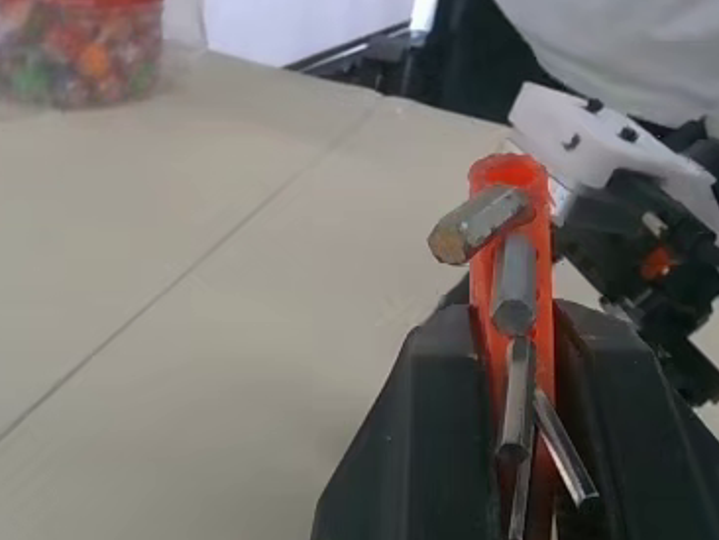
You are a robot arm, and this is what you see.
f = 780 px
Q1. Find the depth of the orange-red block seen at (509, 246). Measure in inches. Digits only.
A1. 3.4

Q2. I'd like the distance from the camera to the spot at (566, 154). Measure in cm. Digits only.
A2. 23.1

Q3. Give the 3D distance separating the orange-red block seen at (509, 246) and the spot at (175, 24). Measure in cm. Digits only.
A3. 65.8

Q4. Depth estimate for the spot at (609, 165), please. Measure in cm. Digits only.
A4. 22.7

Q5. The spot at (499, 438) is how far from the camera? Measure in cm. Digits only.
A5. 7.0

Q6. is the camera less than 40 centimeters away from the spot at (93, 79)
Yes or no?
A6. no

